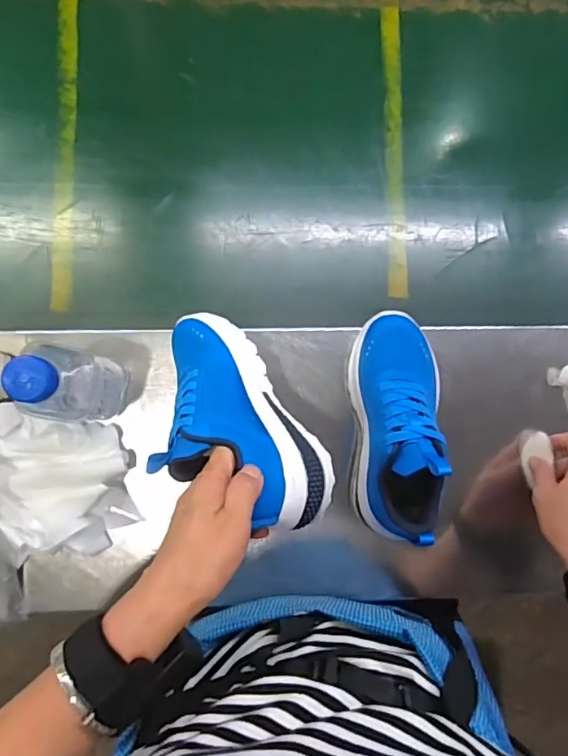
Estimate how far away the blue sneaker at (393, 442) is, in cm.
45.2
